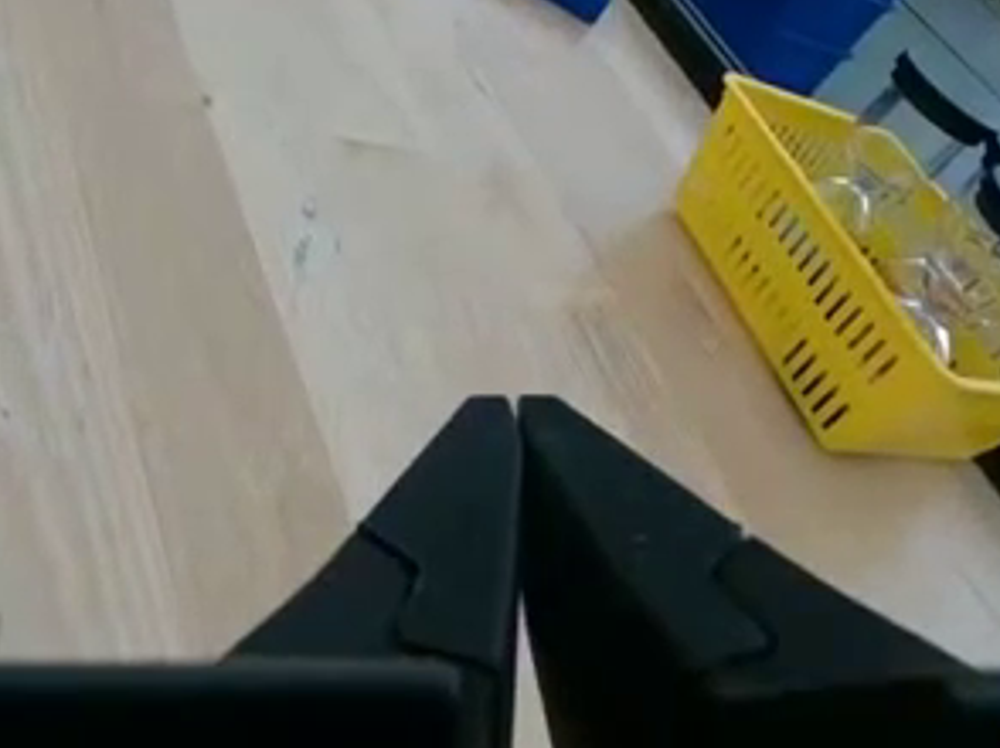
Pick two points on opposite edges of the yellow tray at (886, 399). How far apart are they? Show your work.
Physical span: about 15.5 cm
Opposite edges: (708, 131), (995, 444)
Span in pixels = sqrt((995 - 708)^2 + (444 - 131)^2) = 425 px
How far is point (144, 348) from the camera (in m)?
0.260
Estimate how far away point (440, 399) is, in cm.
30.2
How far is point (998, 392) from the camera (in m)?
0.355
